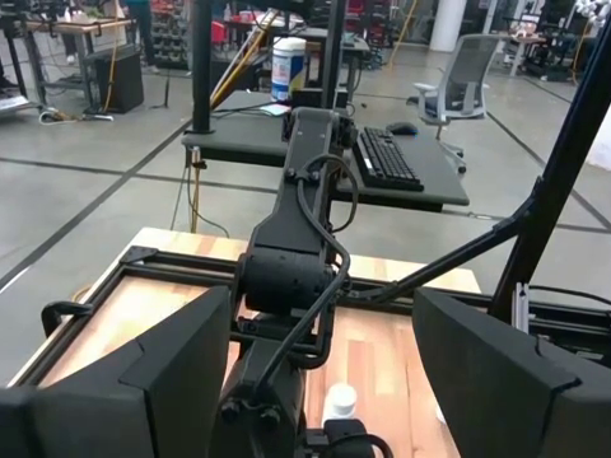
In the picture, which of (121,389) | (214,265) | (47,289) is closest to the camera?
(121,389)

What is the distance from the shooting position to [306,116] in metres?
0.428

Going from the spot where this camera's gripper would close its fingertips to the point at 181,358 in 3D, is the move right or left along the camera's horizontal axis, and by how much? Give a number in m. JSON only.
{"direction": "left", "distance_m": 0.026}

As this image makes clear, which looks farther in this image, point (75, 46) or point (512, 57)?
point (512, 57)

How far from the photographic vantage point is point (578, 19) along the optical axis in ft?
17.766

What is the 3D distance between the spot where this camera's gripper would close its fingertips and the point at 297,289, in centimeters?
20.6

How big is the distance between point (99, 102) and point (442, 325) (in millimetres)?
4929

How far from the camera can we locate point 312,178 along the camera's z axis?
0.381 m

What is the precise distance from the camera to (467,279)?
2.932 ft

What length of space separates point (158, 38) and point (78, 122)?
5.551 ft

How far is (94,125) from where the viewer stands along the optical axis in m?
4.155

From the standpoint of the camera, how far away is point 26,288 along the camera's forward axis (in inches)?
79.32

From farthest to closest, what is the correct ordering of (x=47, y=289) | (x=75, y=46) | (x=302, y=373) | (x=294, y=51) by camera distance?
1. (x=75, y=46)
2. (x=47, y=289)
3. (x=294, y=51)
4. (x=302, y=373)

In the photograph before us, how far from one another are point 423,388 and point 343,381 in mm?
125

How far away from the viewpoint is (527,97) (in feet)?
18.323

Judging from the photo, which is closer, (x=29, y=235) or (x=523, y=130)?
(x=29, y=235)

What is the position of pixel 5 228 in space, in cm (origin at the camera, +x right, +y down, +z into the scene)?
(-185.8, -0.4, 244.6)

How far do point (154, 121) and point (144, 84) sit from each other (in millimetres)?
1233

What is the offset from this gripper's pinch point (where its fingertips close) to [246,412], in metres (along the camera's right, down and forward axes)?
(-0.043, 0.097, 0.149)

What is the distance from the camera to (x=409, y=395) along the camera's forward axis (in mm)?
628

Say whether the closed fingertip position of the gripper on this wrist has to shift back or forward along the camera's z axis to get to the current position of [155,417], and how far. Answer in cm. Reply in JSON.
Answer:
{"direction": "back", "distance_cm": 5.2}

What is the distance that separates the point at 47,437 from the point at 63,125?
484.0cm

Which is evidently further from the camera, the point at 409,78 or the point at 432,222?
the point at 409,78

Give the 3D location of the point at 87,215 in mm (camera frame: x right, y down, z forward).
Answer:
(-1440, -88, 2640)

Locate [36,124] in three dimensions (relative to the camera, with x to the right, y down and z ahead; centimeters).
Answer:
(-273.1, -106.6, 402.9)

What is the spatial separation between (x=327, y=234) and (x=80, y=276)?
85.58 inches

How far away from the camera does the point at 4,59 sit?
4142mm
